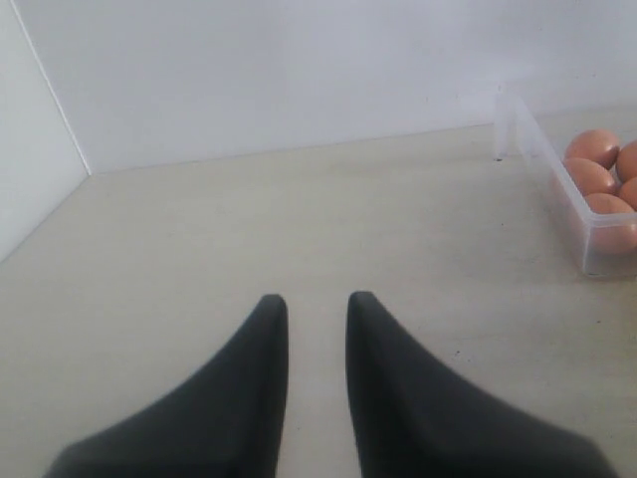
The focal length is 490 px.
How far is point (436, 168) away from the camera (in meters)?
0.551

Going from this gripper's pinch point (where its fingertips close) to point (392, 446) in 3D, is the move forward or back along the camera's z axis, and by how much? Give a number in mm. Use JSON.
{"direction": "back", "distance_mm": 43}

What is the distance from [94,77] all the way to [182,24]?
0.139 meters

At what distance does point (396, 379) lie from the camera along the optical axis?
0.077 metres

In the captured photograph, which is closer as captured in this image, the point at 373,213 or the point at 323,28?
the point at 373,213

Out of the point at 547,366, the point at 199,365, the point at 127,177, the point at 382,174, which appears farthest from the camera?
the point at 127,177

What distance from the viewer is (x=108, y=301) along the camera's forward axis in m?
0.439

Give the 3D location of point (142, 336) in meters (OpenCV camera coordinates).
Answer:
(-0.139, 0.095, 0.393)

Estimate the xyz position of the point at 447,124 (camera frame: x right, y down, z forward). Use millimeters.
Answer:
(166, -117, 624)

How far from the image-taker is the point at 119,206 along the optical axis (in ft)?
1.977

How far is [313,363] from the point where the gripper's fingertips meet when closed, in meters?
0.231

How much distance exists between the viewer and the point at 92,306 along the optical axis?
43.8 centimetres

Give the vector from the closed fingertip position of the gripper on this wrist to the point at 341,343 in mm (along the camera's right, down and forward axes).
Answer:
(16, 58, 232)

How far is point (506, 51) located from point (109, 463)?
0.611 meters

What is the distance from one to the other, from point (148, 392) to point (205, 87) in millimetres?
393

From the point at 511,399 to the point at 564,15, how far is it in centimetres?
44.3

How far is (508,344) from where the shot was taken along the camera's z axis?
12.89 inches

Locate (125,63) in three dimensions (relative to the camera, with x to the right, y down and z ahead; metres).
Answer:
(-0.233, -0.188, 0.603)

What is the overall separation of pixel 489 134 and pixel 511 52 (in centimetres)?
9.6

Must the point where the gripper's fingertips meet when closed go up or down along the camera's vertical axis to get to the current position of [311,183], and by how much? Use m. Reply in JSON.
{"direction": "up", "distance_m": 0.071}

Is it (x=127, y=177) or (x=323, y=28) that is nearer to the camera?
(x=323, y=28)

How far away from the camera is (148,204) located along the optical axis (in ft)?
1.940

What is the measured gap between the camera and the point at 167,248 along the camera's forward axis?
0.500m

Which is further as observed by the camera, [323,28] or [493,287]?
[323,28]

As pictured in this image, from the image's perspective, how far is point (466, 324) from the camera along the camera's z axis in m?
0.348

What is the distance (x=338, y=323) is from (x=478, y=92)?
0.372 m

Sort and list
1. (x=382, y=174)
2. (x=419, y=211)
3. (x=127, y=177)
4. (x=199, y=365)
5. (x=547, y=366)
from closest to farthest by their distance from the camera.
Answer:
(x=547, y=366) → (x=199, y=365) → (x=419, y=211) → (x=382, y=174) → (x=127, y=177)
